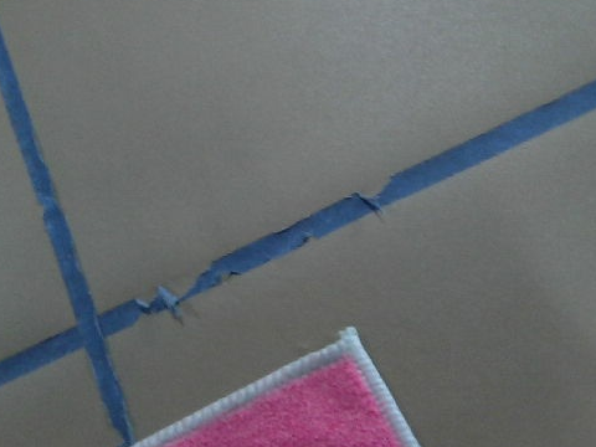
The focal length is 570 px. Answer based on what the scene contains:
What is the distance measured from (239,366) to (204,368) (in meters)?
0.015

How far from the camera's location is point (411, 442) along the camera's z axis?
8.20 inches

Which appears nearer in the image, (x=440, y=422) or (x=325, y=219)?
(x=440, y=422)

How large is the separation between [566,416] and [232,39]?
0.202 m

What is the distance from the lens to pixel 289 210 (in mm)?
236

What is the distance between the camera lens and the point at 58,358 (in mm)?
244

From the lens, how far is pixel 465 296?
0.216 m

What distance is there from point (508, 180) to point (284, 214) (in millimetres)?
88

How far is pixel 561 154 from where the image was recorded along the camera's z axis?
0.219m

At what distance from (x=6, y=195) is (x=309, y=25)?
0.160 metres

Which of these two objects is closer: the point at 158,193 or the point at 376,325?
the point at 376,325

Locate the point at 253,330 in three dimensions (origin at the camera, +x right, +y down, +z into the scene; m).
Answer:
(-0.018, 0.043, 0.229)

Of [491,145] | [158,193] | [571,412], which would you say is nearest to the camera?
[571,412]

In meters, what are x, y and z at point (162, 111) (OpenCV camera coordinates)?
(-0.061, -0.051, 0.258)

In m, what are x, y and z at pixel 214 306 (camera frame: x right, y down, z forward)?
(-0.035, 0.034, 0.235)

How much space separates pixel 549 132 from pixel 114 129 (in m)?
0.184

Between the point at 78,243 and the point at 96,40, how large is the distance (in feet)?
0.322

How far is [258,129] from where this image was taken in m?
0.247

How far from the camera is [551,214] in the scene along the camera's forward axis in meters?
0.216

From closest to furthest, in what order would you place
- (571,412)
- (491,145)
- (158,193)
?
(571,412)
(491,145)
(158,193)

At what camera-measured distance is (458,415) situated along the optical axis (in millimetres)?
208

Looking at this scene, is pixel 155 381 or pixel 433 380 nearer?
pixel 433 380

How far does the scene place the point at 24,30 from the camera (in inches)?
11.12
